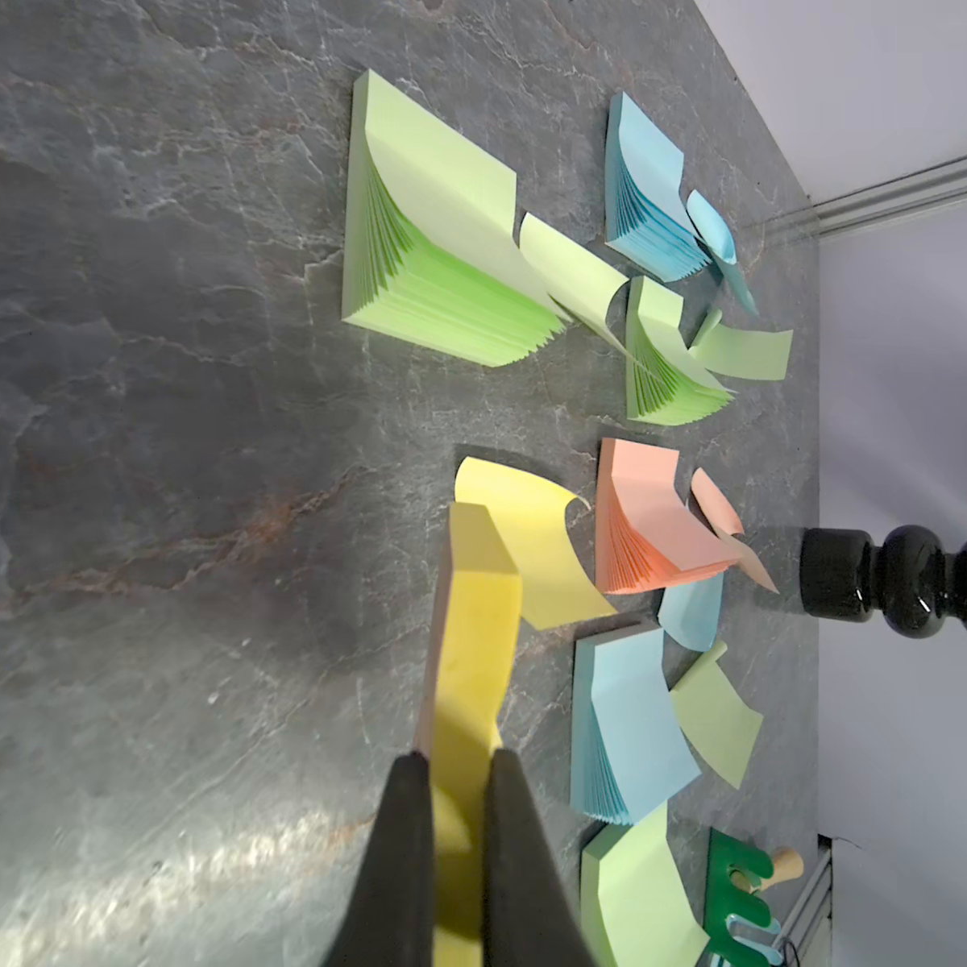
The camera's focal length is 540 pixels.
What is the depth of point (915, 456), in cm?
60.6
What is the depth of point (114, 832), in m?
0.131
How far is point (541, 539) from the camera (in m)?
0.243
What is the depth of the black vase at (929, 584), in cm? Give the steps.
Real size ~ 9.0 cm
Edge pixels: (925, 636), (933, 534)
Size in the image = sqrt((933 - 925)**2 + (636 - 534)**2) = 102 px
Depth = focal length * real size / size in the image = 540 * 9.0 / 102 = 47.6 cm
